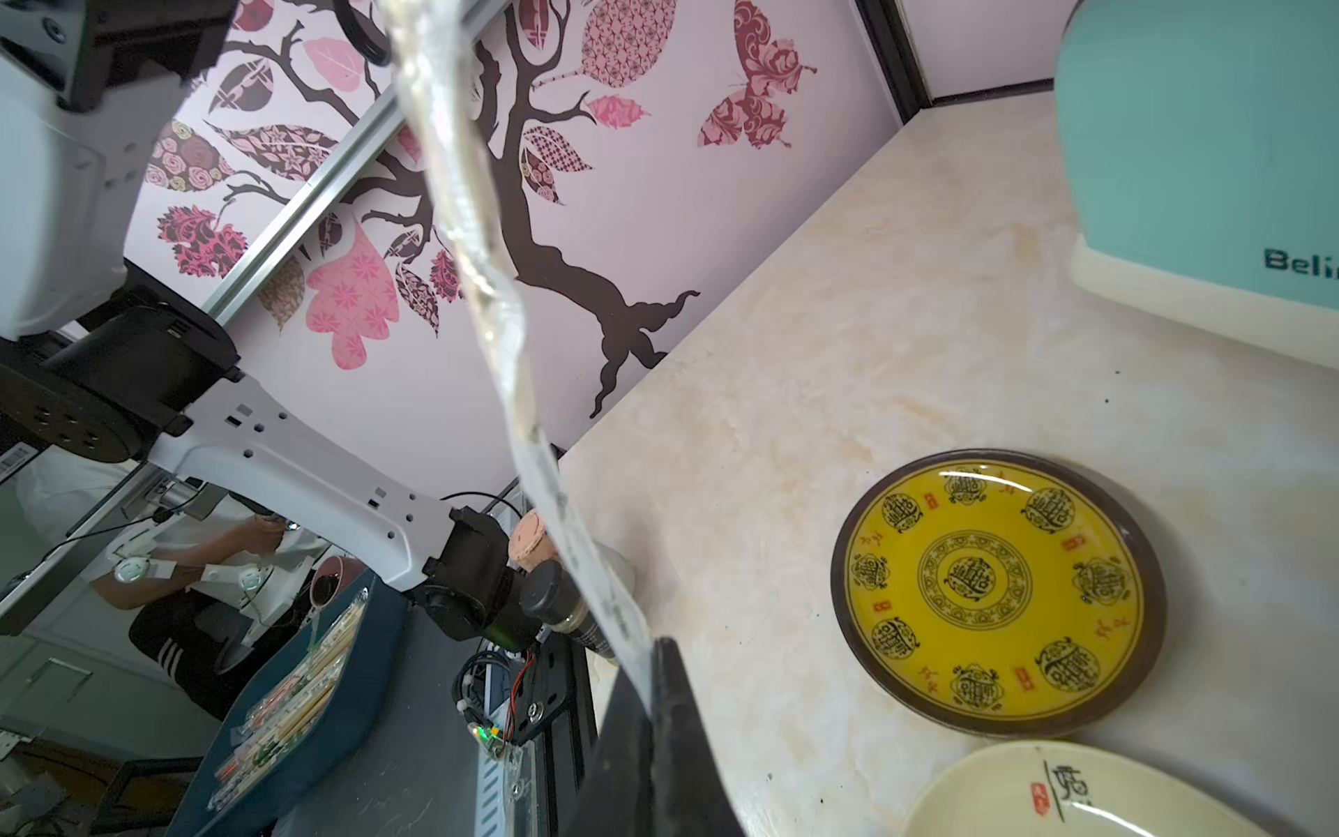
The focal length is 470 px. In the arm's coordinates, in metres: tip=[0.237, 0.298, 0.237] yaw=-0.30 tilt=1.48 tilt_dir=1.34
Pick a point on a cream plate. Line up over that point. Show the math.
Cream plate: pixel (1025, 786)
Going straight down, the gripper lands: below the picture
Offset right in the picture ≈ 0.042 m
Offset up in the picture ≈ 0.033 m
Picture right, in the arm's axes = (cos(yaw), sin(yaw)) = (cos(-0.30), sin(-0.30)) = (0.955, -0.296)
Picture up, in the arm's axes = (-sin(yaw), cos(yaw)) = (0.296, 0.955)
Move = offset right × picture right + offset up × picture up = 0.042 × (0.955, -0.296) + 0.033 × (0.296, 0.955) = (0.050, 0.019) m
Goal = tip + move = (0.237, 0.298) + (0.050, 0.019) = (0.287, 0.317) m
Length of the move = √(0.050² + 0.019²) = 0.053 m
Lined up before the move (within 0.02 m)? 0.053 ≥ 0.02, so no
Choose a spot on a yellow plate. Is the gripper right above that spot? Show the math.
Yellow plate: pixel (1001, 597)
Going straight down, the gripper lands: below the picture
Offset right in the picture ≈ 0.075 m
Offset up in the picture ≈ 0.105 m
Picture right, in the arm's axes = (cos(yaw), sin(yaw)) = (cos(-0.30), sin(-0.30)) = (0.955, -0.296)
Picture up, in the arm's axes = (-sin(yaw), cos(yaw)) = (0.296, 0.955)
Move = offset right × picture right + offset up × picture up = 0.075 × (0.955, -0.296) + 0.105 × (0.296, 0.955) = (0.103, 0.078) m
Goal = tip + move = (0.237, 0.298) + (0.103, 0.078) = (0.340, 0.376) m
Length of the move = √(0.103² + 0.078²) = 0.129 m
Lined up (within 0.02 m)? 0.129 ≥ 0.02, so no
